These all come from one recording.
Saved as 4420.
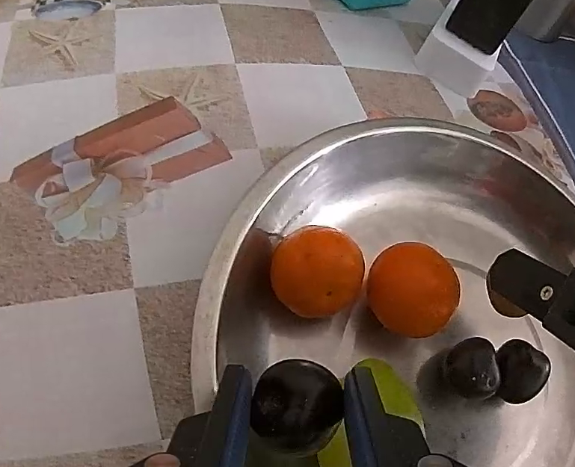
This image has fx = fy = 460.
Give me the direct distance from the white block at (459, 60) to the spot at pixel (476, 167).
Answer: 9.4cm
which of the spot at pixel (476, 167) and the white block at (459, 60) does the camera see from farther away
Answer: The white block at (459, 60)
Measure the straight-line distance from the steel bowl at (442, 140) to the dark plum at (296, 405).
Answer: 15.8cm
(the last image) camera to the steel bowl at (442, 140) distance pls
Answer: 21.8cm
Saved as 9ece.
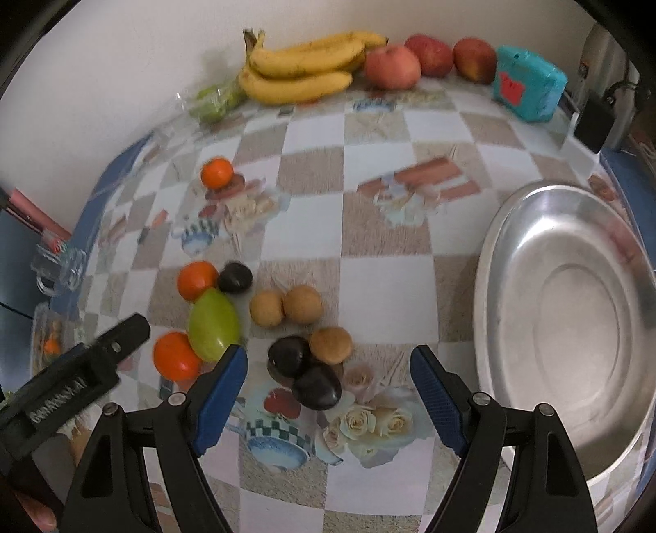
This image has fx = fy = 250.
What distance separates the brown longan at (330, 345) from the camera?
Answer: 14.4cm
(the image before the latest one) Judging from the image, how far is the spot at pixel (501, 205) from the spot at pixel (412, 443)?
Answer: 18.4cm
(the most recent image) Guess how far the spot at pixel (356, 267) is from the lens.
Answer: 17.9cm
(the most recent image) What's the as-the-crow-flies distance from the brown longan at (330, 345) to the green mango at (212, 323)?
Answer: 7.9cm
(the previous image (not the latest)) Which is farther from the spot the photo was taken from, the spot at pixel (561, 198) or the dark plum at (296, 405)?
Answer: The spot at pixel (561, 198)
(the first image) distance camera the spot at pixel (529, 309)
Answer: 14.6cm
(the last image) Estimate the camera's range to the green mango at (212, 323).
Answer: 15.4cm
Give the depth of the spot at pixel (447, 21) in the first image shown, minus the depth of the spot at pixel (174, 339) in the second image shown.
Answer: 10.8cm
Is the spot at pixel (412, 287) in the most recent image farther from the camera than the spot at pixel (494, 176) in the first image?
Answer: Nope
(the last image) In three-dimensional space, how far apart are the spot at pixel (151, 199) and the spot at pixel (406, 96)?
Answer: 37.4cm
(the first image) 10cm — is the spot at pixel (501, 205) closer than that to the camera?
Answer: Nope
